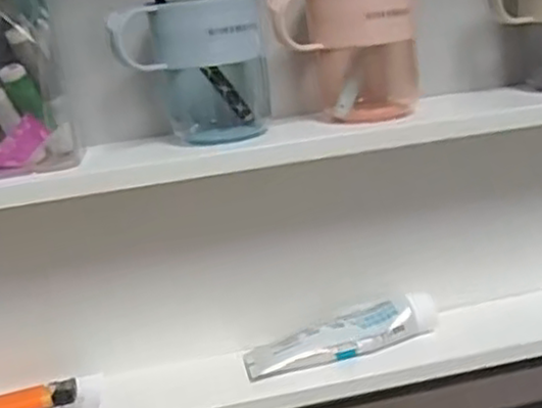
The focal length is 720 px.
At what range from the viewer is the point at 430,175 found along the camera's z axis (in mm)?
641

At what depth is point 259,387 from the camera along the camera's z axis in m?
0.587

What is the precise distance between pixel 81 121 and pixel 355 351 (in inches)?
11.27

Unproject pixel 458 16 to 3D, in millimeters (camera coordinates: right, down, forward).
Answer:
(158, -157, 600)

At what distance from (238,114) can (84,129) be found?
0.121 metres

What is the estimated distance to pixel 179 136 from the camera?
0.543 m

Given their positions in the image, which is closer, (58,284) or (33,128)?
(33,128)

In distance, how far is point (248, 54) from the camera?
0.515m

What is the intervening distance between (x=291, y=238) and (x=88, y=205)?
185 mm

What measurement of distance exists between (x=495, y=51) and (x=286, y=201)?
0.226m

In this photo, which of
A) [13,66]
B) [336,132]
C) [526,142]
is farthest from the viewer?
[526,142]

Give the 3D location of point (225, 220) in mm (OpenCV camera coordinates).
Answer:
(-43, 15, 673)

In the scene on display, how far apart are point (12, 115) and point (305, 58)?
0.743ft

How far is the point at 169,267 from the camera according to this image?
2.208ft

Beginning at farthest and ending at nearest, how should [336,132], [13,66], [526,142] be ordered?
1. [526,142]
2. [336,132]
3. [13,66]

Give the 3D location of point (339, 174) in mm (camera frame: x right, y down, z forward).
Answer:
(62, -27, 651)

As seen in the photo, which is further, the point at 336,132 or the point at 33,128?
the point at 336,132

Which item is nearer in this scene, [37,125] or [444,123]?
[37,125]

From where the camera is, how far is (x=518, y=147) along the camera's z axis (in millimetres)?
637

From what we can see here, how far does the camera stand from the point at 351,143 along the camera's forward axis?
0.555 metres

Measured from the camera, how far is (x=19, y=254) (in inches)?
24.91

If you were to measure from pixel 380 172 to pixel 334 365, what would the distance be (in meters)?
0.174

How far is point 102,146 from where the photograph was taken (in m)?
0.552
